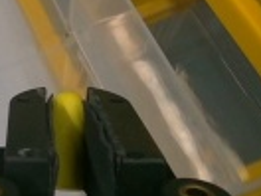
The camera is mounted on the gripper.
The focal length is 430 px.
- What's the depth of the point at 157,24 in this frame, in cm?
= 26.5
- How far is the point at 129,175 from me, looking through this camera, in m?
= 0.075
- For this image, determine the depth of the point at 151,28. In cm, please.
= 26.4
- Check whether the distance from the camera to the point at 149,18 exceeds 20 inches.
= no
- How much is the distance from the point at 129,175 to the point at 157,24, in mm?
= 199
